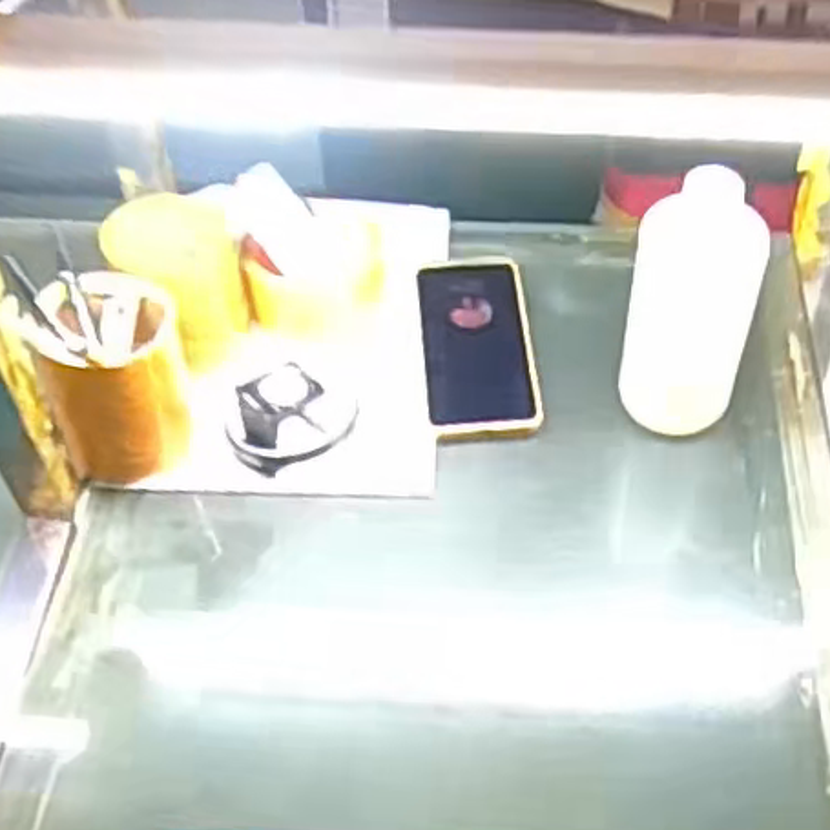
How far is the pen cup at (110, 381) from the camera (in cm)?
66.0
